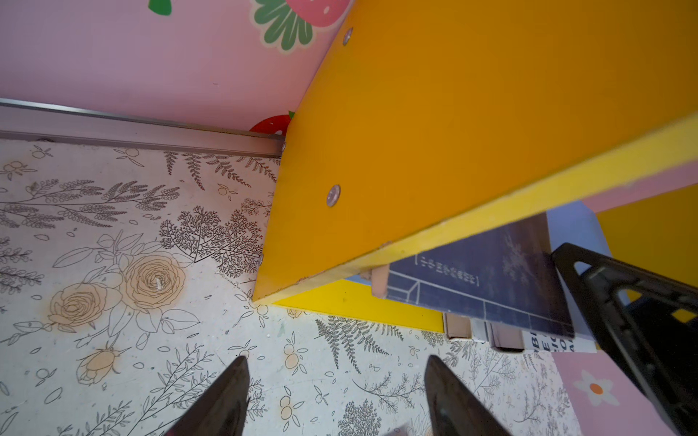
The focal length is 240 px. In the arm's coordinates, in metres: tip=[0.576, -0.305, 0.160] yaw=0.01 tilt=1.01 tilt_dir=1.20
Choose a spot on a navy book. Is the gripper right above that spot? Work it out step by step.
Navy book: pixel (488, 277)
Spot straight below the gripper: (248, 362)
Offset right in the image ≈ 0.083 m
Offset up in the image ≈ 0.039 m
Image right, in the arm's axes = (cos(yaw), sin(yaw)) = (cos(0.01), sin(0.01)) = (1.000, 0.010)
Image up, in the arm's axes = (-sin(yaw), cos(yaw)) = (-0.010, 1.000)
Move = offset right × image right + offset up × image up = 0.083 × (1.000, 0.010) + 0.039 × (-0.010, 1.000) = (0.083, 0.040) m
Target = tip + move = (0.576, -0.305) + (0.083, 0.040) = (0.659, -0.265) m
Distance to move = √(0.083² + 0.040²) = 0.092 m
Lined up (within 0.02 m)? 0.092 ≥ 0.02, so no
